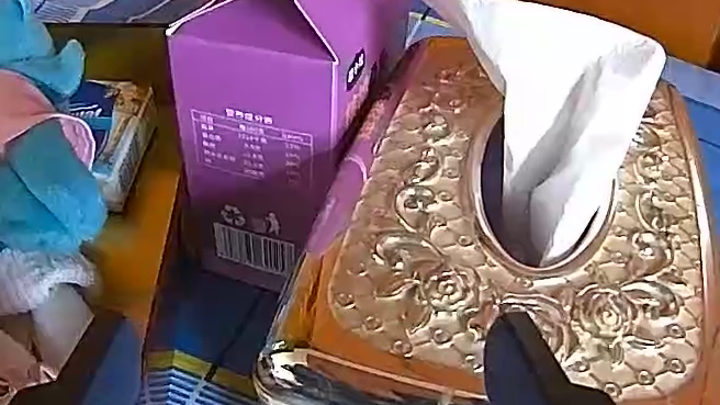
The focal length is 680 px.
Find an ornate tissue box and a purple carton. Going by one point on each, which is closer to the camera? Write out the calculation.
Ornate tissue box: pixel (435, 252), depth ~ 16.3 cm
Purple carton: pixel (280, 89), depth ~ 21.1 cm
Compare the depths: 16.3 < 21.1
Answer: ornate tissue box
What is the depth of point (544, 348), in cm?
9.8
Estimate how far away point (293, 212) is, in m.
0.240
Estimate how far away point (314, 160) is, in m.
0.224
